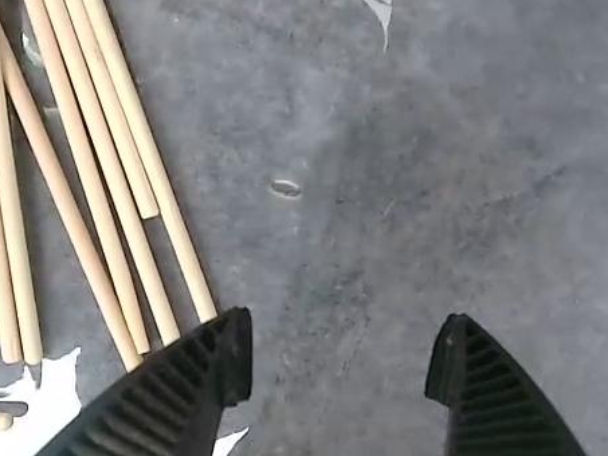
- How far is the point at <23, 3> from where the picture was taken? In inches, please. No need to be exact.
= 7
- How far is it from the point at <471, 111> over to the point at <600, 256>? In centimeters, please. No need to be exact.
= 6
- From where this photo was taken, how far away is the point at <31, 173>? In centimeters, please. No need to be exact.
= 19
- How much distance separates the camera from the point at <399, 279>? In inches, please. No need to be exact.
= 8
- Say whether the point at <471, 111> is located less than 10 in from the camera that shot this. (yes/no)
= yes
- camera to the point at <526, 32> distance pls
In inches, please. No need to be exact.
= 8
